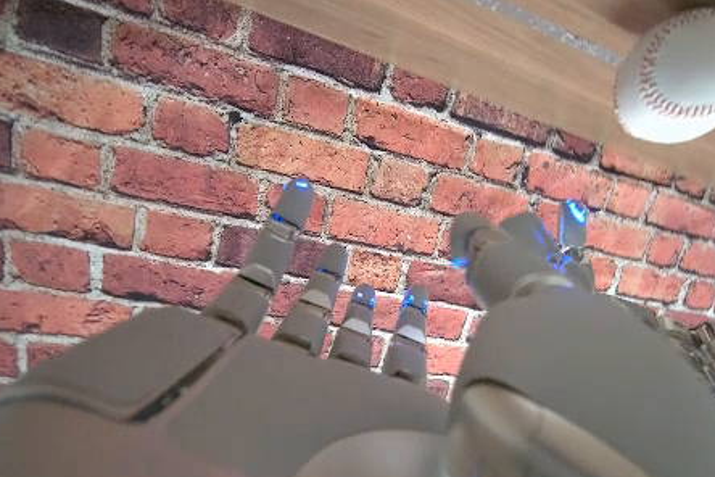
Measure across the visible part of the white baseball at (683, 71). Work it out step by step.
Actual size ≈ 6.8 cm
Endpoints: (660, 24), (713, 129)
Apparent size = √((713 − 660)² + (129 − 24)²) = 118 px
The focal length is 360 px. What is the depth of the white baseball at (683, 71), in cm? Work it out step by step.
Distance = focal length × actual size ÷ apparent size = 360 × 6.8 ÷ 118 = 20.7 cm
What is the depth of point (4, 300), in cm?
48.3
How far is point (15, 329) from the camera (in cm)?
49.6
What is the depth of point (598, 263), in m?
0.70
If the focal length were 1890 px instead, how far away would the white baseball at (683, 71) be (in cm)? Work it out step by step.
Distance = focal length × actual size ÷ apparent size = 1890 × 6.8 ÷ 118 = 108.9 cm
